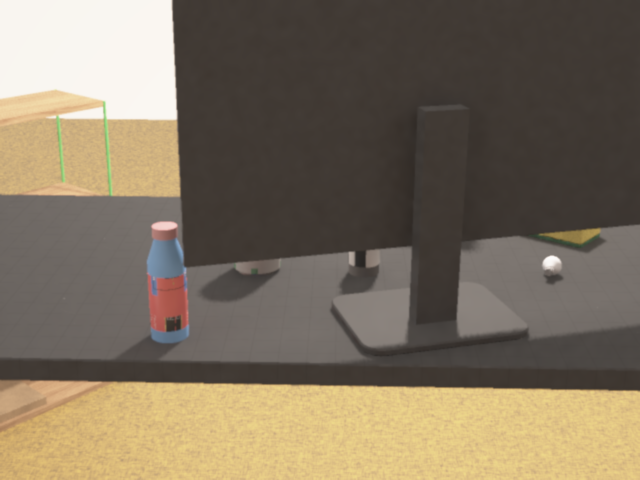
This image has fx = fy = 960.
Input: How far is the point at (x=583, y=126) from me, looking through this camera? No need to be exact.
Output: 1.2 meters
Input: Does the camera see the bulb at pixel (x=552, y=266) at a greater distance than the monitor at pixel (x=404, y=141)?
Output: Yes
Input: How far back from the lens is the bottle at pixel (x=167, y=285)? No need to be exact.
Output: 1.1 meters
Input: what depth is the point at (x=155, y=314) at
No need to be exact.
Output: 1.2 meters
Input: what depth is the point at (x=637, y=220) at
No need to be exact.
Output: 1.3 meters
